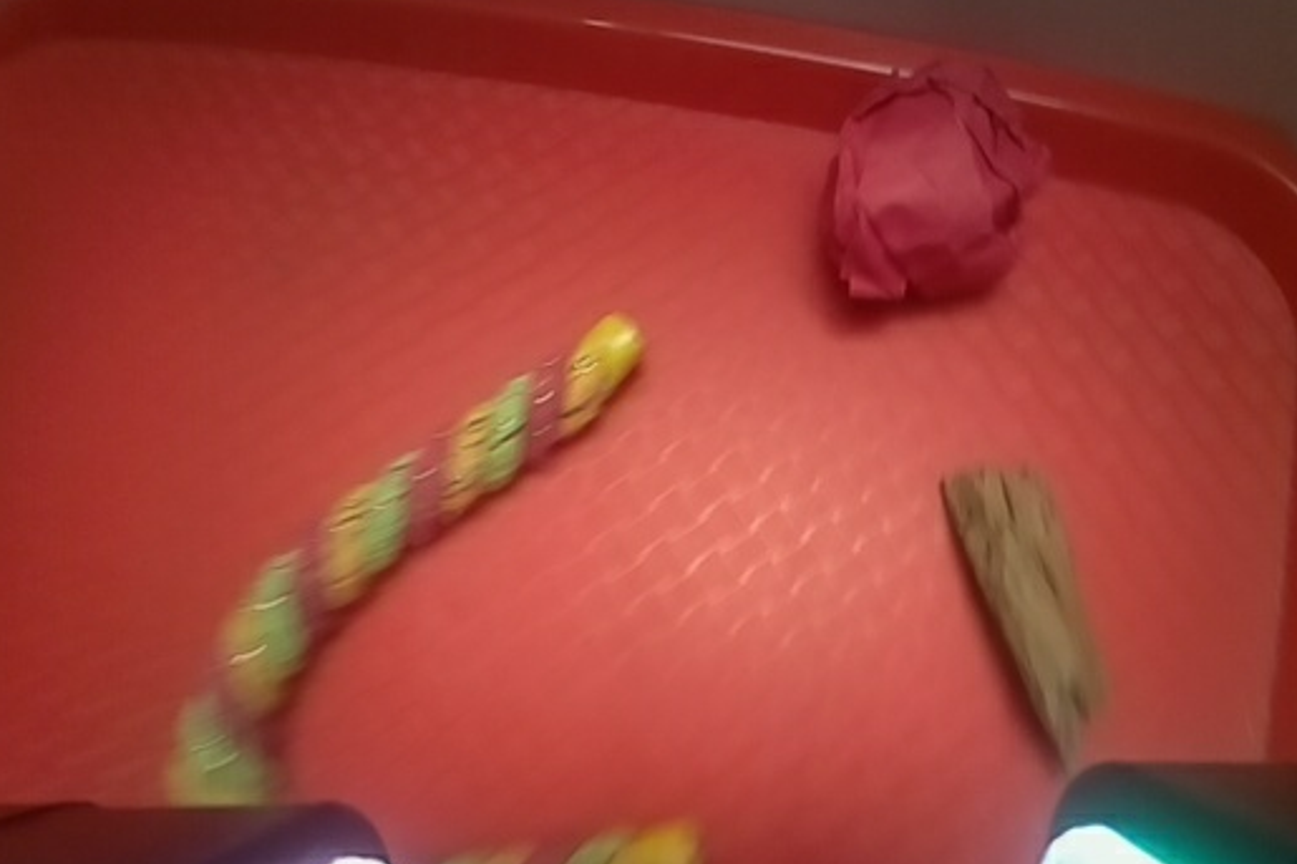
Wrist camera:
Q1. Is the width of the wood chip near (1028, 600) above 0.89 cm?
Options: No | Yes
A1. Yes

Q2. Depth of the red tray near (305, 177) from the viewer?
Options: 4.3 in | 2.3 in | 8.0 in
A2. 8.0 in

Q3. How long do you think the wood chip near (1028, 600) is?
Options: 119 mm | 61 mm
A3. 61 mm

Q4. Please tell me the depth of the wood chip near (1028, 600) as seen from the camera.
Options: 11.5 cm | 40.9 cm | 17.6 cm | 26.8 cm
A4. 17.6 cm

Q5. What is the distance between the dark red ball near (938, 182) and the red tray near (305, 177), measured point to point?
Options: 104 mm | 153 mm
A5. 153 mm

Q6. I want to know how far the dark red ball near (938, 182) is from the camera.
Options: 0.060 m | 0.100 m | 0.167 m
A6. 0.167 m

